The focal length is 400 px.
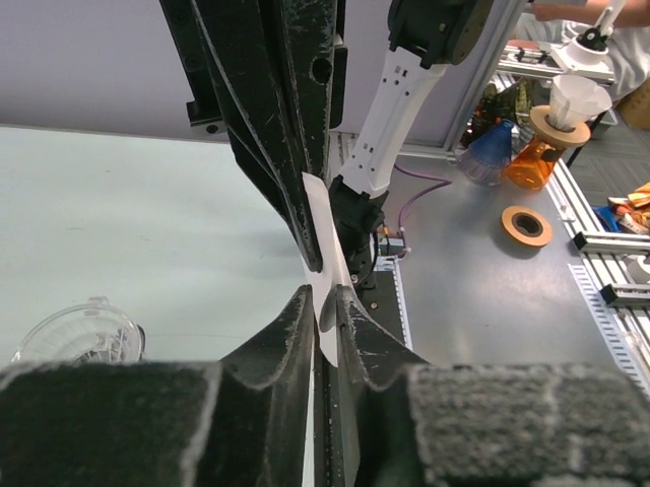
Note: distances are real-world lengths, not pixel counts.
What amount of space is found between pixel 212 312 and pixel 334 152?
44.4 cm

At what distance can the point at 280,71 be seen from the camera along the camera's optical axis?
0.488 ft

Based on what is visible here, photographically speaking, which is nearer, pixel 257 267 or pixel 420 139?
pixel 257 267

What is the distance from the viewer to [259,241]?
686mm

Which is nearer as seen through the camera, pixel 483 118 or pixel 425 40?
pixel 425 40

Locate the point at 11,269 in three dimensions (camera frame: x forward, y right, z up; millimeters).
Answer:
(590, -476, -34)

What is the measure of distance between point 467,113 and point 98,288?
0.776 meters

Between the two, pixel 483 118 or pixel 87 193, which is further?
pixel 483 118

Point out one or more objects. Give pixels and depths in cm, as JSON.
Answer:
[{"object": "dripper", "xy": [81, 334], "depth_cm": 39.9}, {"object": "thin white strip", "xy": [326, 253], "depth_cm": 17.1}]

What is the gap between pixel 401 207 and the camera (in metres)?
0.783

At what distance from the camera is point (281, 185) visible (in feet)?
0.530

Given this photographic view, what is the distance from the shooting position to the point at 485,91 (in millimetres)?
866

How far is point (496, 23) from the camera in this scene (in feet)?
2.301

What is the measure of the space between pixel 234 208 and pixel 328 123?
59.0cm

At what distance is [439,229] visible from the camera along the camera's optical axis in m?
0.760

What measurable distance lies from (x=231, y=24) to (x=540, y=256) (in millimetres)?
763

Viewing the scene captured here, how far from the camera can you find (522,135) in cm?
83.6

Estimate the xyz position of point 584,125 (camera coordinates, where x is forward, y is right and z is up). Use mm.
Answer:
(779, 508, 241)
